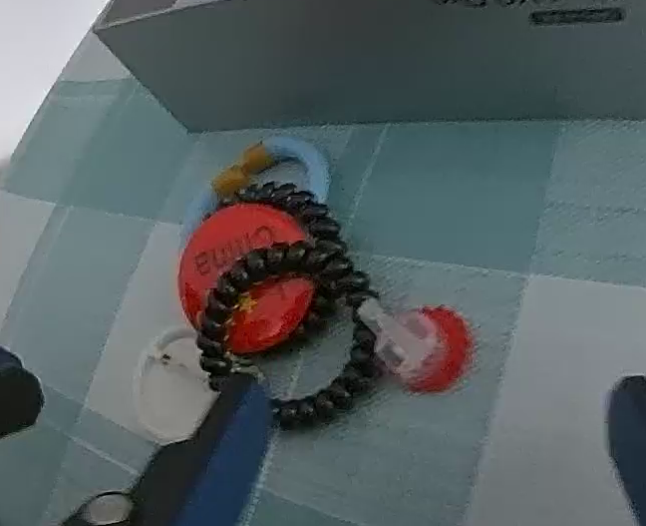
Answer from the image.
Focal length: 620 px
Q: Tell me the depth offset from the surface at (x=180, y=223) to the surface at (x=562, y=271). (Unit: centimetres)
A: -7.4 centimeters
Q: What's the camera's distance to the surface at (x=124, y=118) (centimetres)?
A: 27.5 centimeters
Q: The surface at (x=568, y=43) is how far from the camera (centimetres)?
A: 14.1 centimeters
